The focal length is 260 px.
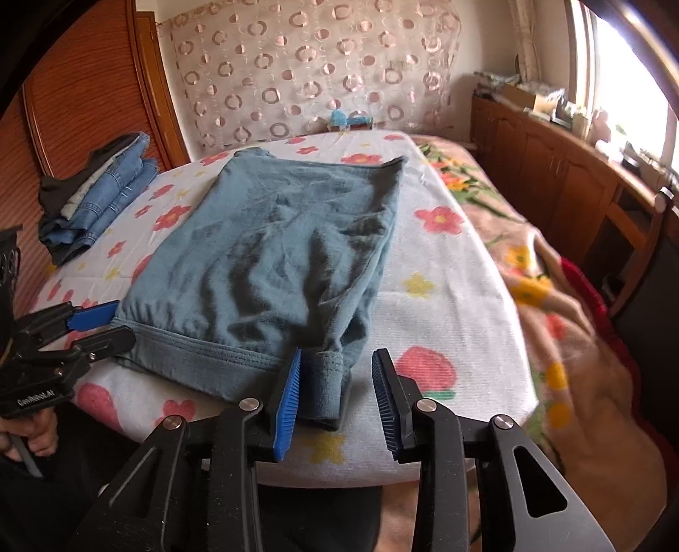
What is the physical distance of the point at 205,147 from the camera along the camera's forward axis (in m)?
1.811

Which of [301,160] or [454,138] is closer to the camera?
[301,160]

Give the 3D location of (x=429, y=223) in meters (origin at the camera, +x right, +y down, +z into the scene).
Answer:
(0.076, -0.056, 0.203)

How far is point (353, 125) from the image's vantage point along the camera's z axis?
160.6cm

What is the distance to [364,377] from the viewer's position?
0.125 meters

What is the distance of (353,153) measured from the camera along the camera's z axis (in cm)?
32.0

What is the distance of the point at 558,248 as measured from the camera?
0.966 m

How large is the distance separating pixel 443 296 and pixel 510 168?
1.686 metres

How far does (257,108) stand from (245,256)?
2066 mm

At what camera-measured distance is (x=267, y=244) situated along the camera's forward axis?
0.180 meters

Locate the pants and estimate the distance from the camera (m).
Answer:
(263, 255), 0.173 m

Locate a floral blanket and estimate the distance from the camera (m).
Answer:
[552,276], 0.447 m

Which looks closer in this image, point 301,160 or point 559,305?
point 301,160

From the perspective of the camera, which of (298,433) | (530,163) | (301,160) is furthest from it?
(530,163)

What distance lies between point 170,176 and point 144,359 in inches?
16.86

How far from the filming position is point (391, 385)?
87 mm

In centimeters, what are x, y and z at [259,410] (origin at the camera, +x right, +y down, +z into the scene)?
(-2.4, 3.6, 7.3)

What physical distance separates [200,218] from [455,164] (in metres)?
1.056

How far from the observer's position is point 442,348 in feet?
0.430
